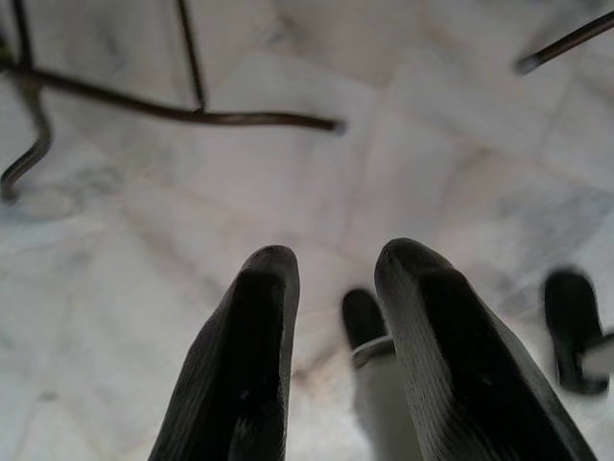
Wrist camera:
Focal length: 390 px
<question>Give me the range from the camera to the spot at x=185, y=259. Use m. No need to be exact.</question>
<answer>0.71</answer>
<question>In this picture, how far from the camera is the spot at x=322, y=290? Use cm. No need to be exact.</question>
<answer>68</answer>
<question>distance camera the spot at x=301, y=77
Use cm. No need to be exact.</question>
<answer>76</answer>
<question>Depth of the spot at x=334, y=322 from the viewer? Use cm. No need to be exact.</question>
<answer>67</answer>
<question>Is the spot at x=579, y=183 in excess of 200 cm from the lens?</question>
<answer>No</answer>
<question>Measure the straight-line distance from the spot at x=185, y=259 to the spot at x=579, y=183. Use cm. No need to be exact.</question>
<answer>69</answer>
